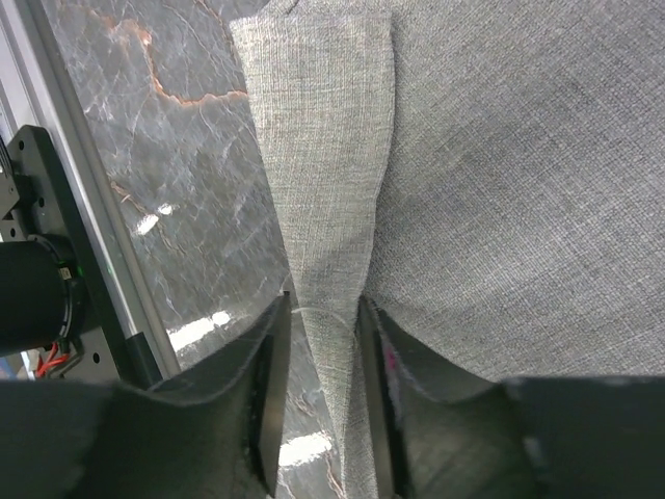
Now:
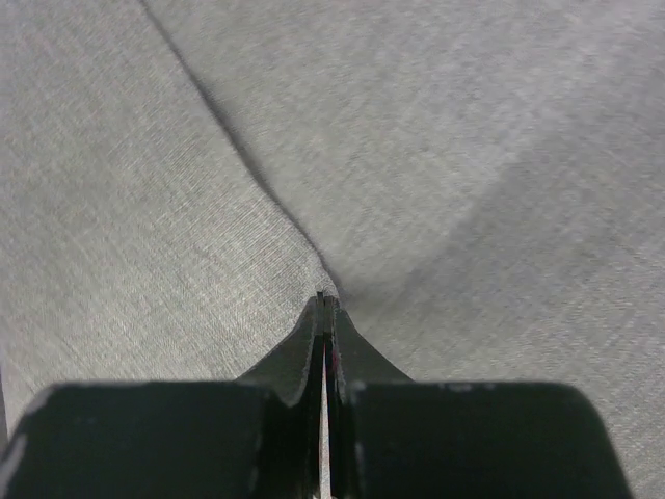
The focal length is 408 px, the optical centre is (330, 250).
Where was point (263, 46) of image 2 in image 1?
out of view
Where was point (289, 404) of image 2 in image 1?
on the gripper
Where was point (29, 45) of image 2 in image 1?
out of view
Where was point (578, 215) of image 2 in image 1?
out of view
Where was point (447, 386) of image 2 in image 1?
on the gripper
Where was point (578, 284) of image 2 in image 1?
out of view
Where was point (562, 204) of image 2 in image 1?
out of view
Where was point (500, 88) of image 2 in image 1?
out of view
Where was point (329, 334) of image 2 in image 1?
on the gripper
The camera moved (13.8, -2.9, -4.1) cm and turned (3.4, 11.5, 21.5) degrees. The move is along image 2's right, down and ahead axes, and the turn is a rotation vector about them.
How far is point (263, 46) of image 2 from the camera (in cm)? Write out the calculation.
In image 1: out of view, so can't triangulate
Estimated depth ~ 14.7 cm
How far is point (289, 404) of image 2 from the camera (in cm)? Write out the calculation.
In image 1: it moves with the camera, so can't triangulate
Estimated depth ~ 4.0 cm
